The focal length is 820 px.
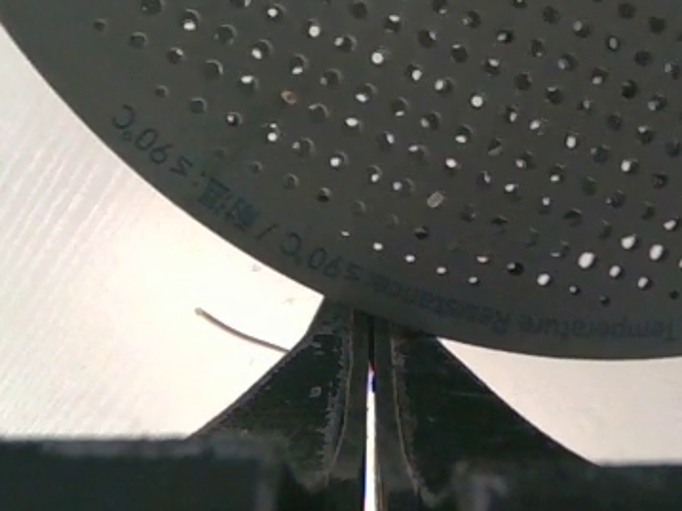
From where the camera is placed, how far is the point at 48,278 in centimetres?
27.3

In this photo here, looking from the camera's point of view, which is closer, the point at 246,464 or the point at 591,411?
the point at 246,464

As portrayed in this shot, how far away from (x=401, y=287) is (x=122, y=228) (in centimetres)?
16.9

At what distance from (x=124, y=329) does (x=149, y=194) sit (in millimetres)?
45

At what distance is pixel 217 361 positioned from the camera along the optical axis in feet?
0.846

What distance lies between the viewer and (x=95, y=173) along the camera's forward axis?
10.18 inches

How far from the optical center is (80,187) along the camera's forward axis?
261mm

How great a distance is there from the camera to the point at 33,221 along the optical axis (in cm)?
27.0

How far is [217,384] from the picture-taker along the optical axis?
10.21 inches

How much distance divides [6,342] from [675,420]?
21.3 centimetres

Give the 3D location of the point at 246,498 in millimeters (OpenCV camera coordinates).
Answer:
(-4, 9, 33)

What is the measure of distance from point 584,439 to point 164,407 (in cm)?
13.0

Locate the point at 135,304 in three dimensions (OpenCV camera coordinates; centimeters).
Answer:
(-6.4, 1.5, 26.3)

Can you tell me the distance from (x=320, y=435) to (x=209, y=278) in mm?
178

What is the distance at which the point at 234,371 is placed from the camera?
0.257 m

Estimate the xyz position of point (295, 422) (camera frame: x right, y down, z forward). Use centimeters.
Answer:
(-0.4, 1.6, 8.3)

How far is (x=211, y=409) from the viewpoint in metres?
0.262

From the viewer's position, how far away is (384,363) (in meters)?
0.101

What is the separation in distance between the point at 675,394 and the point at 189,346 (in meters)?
0.143
